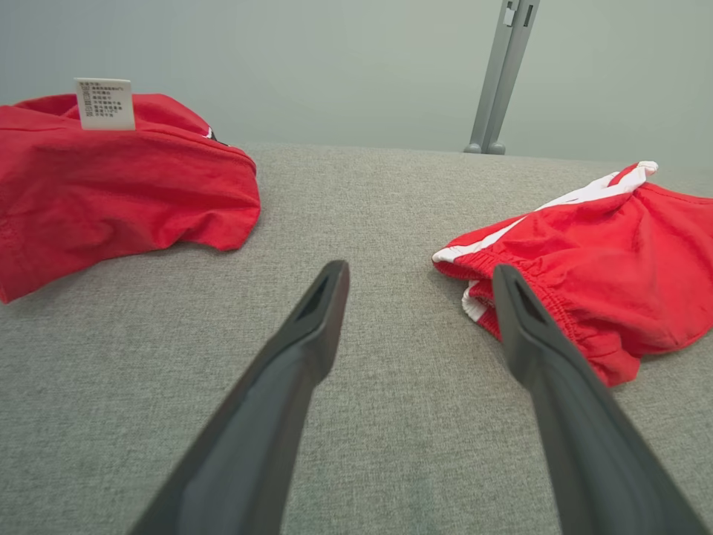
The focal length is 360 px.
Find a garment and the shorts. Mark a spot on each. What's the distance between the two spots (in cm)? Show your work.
Garment: at (99, 178), depth ≈ 19.9 cm
Shorts: at (603, 261), depth ≈ 20.4 cm
Offset across the image ≈ 28.9 cm
Depth offset = 20.4 - 19.9 = 0.5 cm
Distance = sqrt(offset across the image^2 + depth offset^2) = sqrt(28.9^2 + 0.5^2) = 28.9 cm
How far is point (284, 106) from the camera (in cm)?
64.1
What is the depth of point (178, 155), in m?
0.221
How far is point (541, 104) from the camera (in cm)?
72.1
